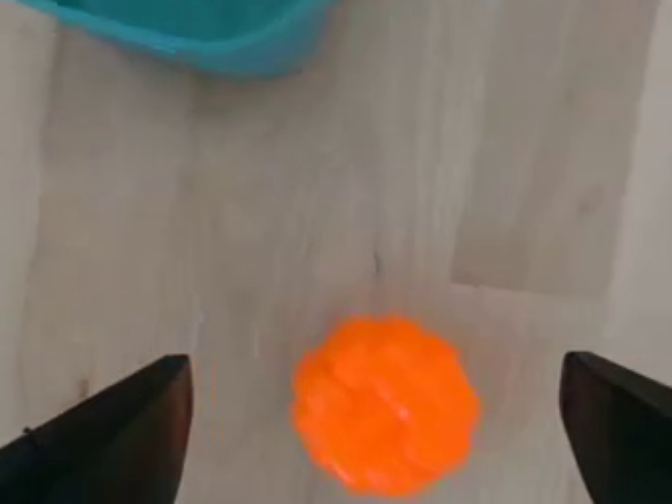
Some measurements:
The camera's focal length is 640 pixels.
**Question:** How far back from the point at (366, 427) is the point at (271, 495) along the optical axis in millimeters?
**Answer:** 31

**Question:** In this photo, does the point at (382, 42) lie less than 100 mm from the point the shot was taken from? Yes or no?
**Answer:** no

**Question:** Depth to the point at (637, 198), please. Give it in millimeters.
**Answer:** 219

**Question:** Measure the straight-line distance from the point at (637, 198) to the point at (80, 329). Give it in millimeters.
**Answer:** 201

